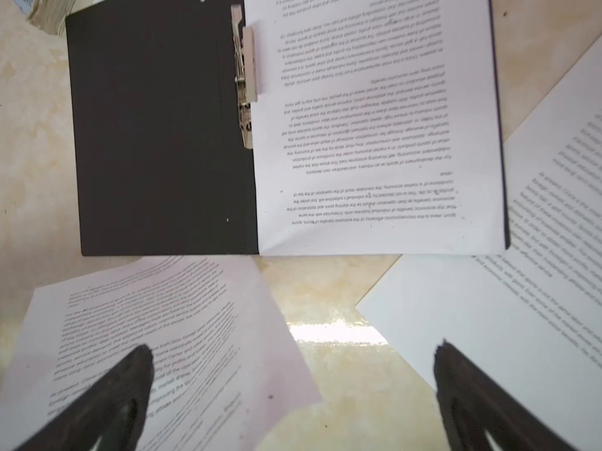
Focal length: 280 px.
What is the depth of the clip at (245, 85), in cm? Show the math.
True span ≈ 14.3 cm
Edges: (240, 5), (250, 148)
Span in the image = √((250 − 240)² + (148 − 5)²) = 143 px
Distance = focal length × true span / span in the image = 280 × 14.3 / 143 = 28.0 cm
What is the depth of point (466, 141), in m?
0.234
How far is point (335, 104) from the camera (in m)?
0.270
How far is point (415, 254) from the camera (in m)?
0.248
